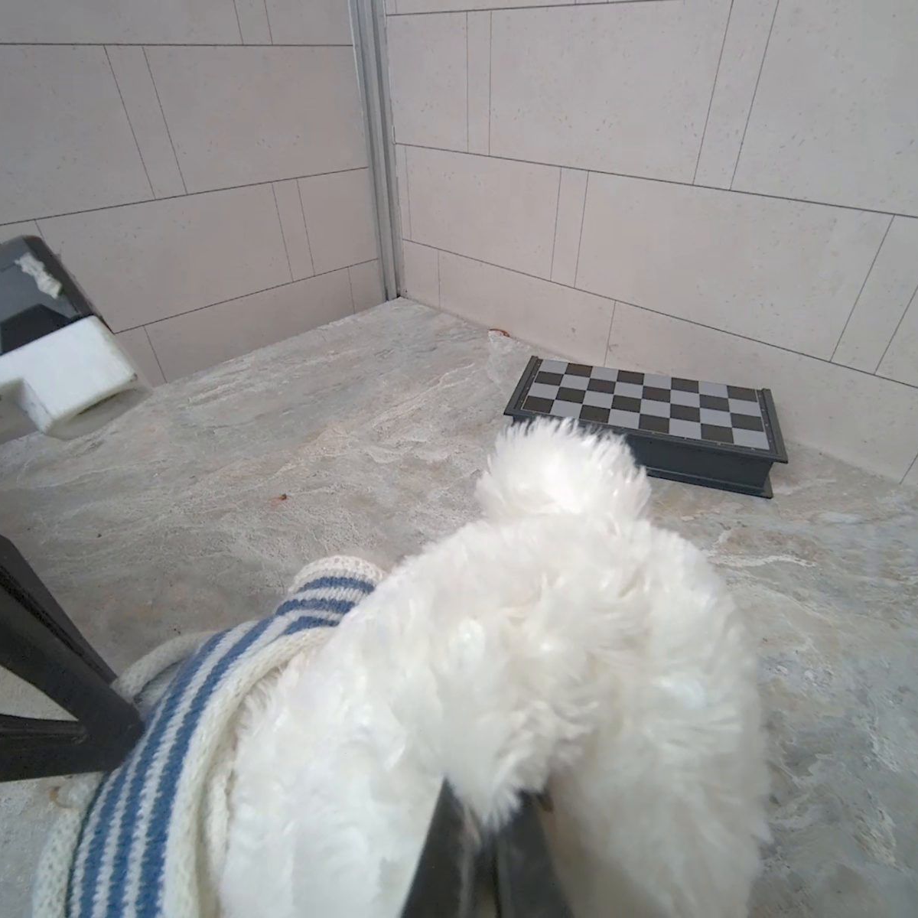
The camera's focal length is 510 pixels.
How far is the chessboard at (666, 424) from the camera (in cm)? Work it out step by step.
True span ≈ 24.9 cm
Edges: (512, 396), (783, 446)
Span in the image = √((783 - 512)² + (446 - 396)²) = 276 px
Distance from the camera = focal length × true span / span in the image = 510 × 24.9 / 276 = 46.0 cm
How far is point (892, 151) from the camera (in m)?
0.411
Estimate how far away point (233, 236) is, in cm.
68.4
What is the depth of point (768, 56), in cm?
43.8
